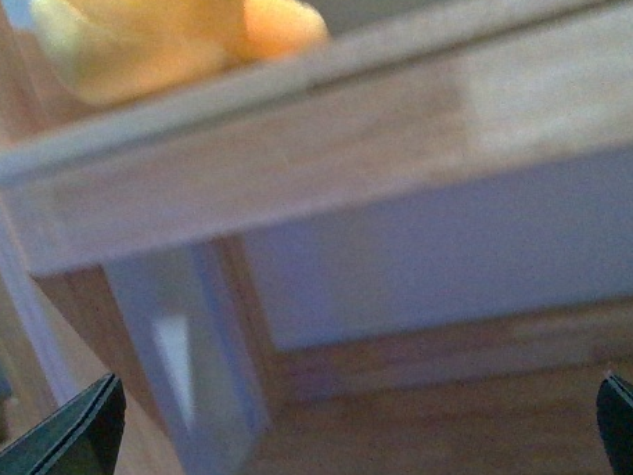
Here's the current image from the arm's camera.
If the gripper were to line up with the orange-yellow plush toy at (158, 6), would it shift left or right? left
is the wooden shelf board at (423, 101) on the gripper's right side
(yes/no) yes
How far must the jaws travel forward to reach the level of the wooden shelf board at (423, 101)? approximately 16.2 centimeters
